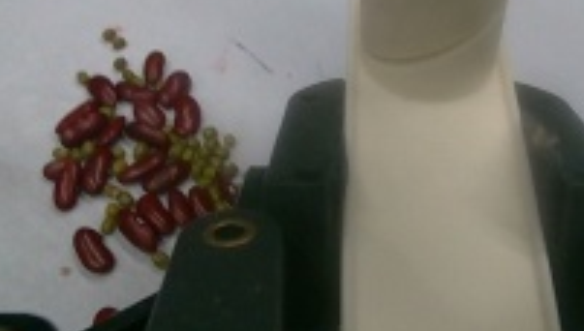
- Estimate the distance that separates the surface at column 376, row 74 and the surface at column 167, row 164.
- My estimate is 11.3 centimeters.
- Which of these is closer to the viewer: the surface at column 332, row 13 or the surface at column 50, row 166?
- I'd say the surface at column 50, row 166.
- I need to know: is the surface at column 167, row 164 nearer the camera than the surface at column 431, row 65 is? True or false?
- False
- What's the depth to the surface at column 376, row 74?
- 10.4 centimeters, roughly.
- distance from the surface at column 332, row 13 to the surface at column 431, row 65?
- Looks like 15.9 centimeters.
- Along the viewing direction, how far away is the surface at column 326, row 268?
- 8.2 centimeters, roughly.
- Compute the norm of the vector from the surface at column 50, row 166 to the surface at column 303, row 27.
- Looks like 10.5 centimeters.
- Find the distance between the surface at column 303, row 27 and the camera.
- Roughly 24.7 centimeters.
